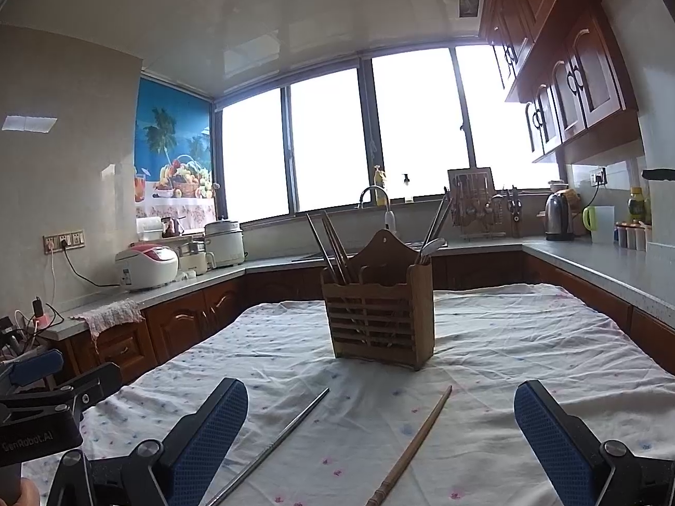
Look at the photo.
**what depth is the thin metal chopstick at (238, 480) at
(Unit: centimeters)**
The camera is 21.7 cm from the thin metal chopstick at (238, 480).

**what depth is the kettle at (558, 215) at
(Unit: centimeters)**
The camera is 131.1 cm from the kettle at (558, 215).

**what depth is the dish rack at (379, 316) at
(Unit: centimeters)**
The camera is 42.1 cm from the dish rack at (379, 316).

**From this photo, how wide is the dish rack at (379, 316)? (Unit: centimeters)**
15.3 cm or so.

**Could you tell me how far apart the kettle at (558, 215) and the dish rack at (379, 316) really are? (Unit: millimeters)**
That's roughly 1286 mm.

